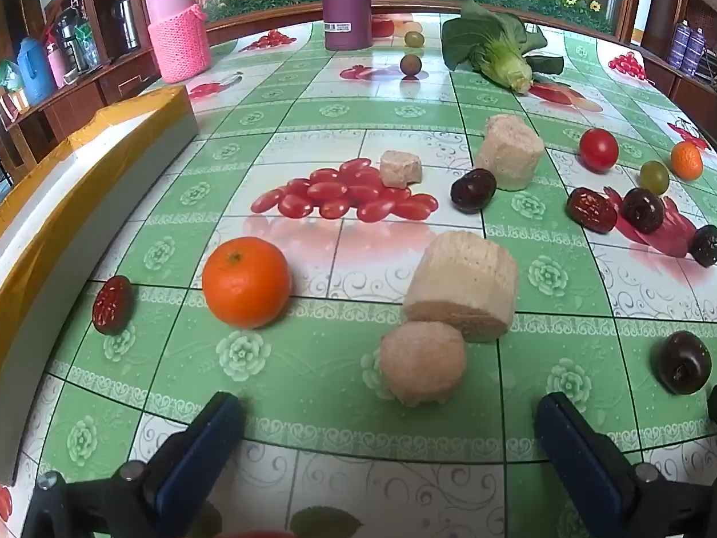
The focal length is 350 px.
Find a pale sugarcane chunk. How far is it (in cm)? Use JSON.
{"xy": [422, 361], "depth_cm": 10.6}
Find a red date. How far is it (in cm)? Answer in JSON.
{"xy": [111, 303], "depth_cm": 12.2}
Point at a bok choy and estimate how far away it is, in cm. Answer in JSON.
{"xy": [499, 49], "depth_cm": 26.3}
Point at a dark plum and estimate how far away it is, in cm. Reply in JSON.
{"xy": [682, 361], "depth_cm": 10.1}
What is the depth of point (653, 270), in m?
0.150
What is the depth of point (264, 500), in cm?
9.2
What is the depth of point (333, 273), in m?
0.146
